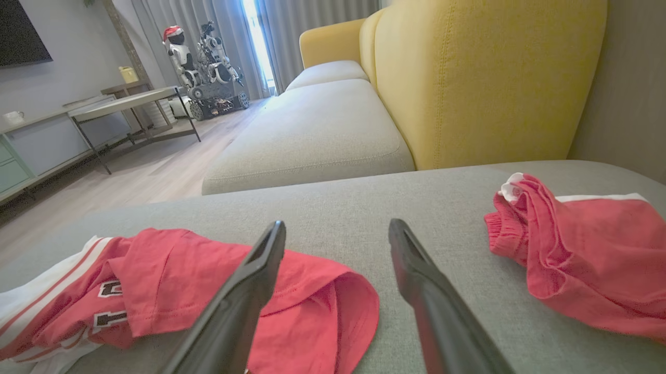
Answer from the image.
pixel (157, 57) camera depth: 130.2 in
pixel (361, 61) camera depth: 91.7 in
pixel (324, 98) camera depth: 42.6 in
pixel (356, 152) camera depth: 24.6 in
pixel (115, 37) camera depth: 110.1 in
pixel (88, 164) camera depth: 89.9 in
